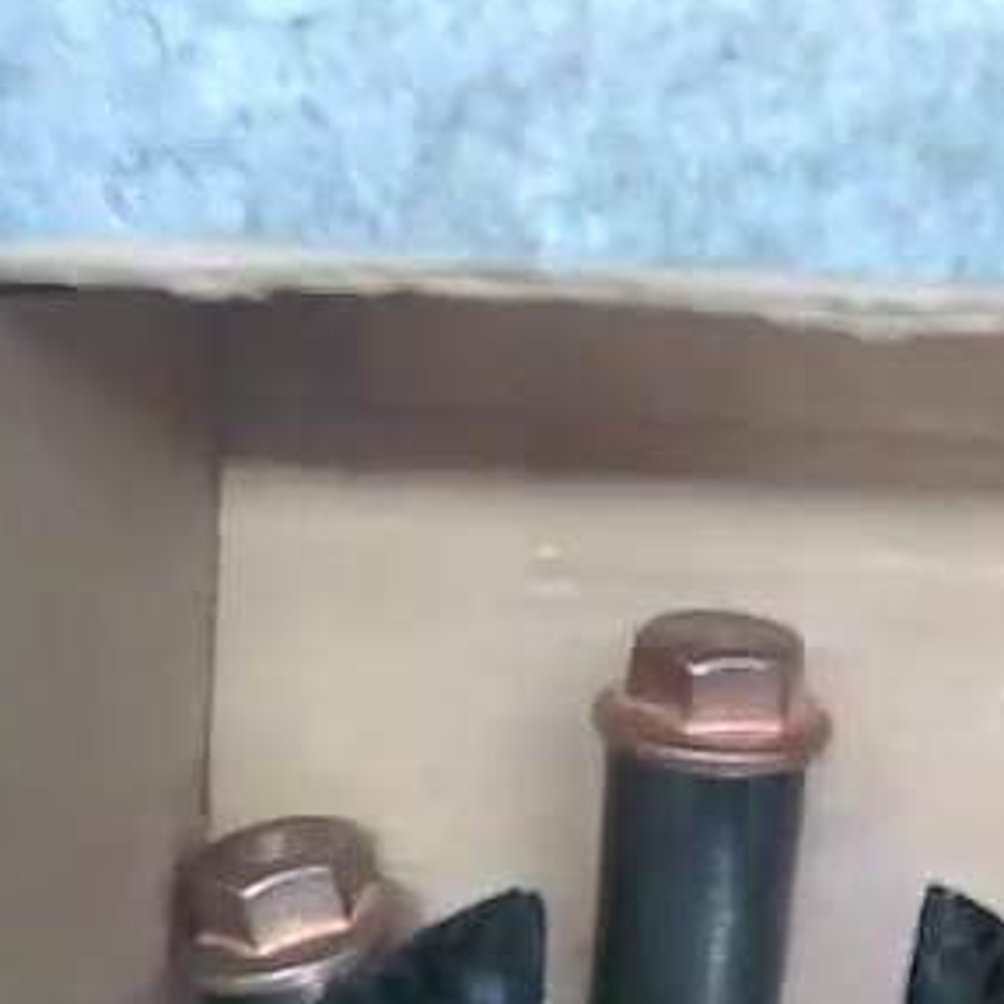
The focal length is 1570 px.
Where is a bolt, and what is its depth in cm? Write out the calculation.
Pixel: (711, 725)
Edge pixels: (593, 986), (778, 990)
Apparent size = sqrt((778 - 593)^2 + (990 - 986)^2) = 185 px
Actual size ≈ 1.5 cm
Distance = focal length * actual size / apparent size = 1570 * 1.5 / 185 = 12.7 cm
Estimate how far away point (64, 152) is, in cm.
13.7
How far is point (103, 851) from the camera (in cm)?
12.3
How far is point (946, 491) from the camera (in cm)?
14.2
